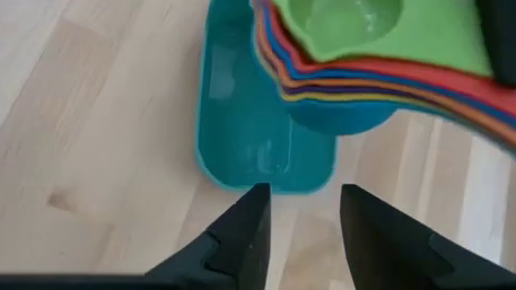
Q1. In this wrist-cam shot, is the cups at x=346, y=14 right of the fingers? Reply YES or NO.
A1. YES

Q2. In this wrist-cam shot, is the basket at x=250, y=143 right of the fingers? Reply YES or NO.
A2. NO

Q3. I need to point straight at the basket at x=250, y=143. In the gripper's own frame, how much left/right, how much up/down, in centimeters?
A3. left by 3.0; down by 6.0

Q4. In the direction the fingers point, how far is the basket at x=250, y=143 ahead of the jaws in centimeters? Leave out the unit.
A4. 19.3

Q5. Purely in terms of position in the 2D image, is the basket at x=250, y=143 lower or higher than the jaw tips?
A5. higher

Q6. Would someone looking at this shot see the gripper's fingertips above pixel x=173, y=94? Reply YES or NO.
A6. NO

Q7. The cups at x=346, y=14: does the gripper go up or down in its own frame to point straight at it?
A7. up

